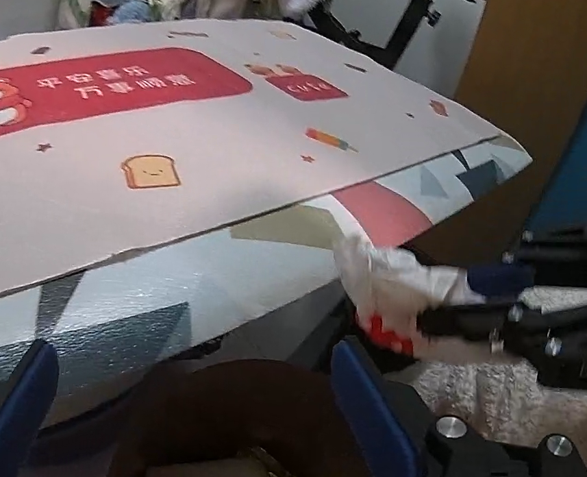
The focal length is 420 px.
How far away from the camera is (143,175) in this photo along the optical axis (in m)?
0.290

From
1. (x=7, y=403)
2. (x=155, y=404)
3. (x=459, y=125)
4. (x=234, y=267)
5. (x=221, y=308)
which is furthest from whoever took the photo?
(x=459, y=125)

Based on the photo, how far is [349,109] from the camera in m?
0.486

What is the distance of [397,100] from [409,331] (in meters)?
0.443

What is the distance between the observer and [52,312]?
7.45 inches

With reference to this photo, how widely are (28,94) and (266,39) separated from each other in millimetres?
430

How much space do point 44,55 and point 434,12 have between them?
114.8 centimetres

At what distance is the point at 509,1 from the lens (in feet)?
2.448

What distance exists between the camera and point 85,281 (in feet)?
0.687

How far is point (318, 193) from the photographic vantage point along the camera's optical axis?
1.091 feet

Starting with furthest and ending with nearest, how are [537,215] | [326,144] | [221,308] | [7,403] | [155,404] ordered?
[537,215] > [326,144] > [155,404] > [221,308] > [7,403]

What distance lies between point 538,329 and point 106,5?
1.176m

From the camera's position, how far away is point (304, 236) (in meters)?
0.293

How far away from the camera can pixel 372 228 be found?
0.327 m

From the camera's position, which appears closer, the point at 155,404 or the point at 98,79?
the point at 155,404

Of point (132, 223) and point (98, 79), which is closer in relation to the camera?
point (132, 223)

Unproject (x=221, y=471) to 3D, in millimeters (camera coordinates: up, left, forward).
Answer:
(-237, 61, 379)

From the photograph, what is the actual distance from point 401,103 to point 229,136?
301 millimetres

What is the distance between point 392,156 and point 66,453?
0.571 meters

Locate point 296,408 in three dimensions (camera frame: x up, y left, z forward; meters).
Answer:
(-0.173, -0.009, 0.412)

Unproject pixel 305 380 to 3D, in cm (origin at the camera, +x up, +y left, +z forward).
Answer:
(-13.4, -1.5, 38.7)

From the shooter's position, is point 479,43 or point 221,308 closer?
point 221,308

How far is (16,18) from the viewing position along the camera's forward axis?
949 millimetres
